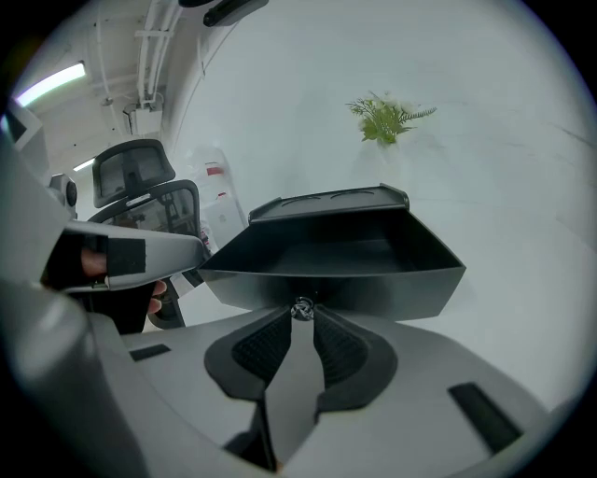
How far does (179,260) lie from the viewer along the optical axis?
7.8cm

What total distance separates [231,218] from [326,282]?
118.3 centimetres

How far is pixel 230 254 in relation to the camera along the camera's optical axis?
169 millimetres

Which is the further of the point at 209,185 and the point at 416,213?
the point at 209,185

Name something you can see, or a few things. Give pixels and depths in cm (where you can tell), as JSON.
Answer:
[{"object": "small green plant", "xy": [384, 116], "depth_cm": 23.4}, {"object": "small round knob", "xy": [301, 307]}, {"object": "white desk", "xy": [521, 309]}]

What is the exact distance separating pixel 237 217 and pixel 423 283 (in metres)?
1.251

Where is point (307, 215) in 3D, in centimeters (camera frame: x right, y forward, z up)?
(0.9, 20.1, 3.1)

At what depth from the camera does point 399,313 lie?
0.102 meters

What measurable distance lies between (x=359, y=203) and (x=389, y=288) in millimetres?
128

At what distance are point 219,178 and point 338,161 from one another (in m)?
0.953

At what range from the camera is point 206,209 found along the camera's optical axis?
94.9 centimetres

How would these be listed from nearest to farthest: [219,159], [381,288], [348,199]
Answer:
[381,288] < [348,199] < [219,159]

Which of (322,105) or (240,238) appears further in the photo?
(322,105)

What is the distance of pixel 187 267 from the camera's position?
0.289ft

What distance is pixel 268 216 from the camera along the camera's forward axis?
8.83 inches

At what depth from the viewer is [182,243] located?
80mm

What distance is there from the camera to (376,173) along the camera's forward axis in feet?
1.439

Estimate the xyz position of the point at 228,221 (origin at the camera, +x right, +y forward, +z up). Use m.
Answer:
(-0.598, 1.090, 0.124)
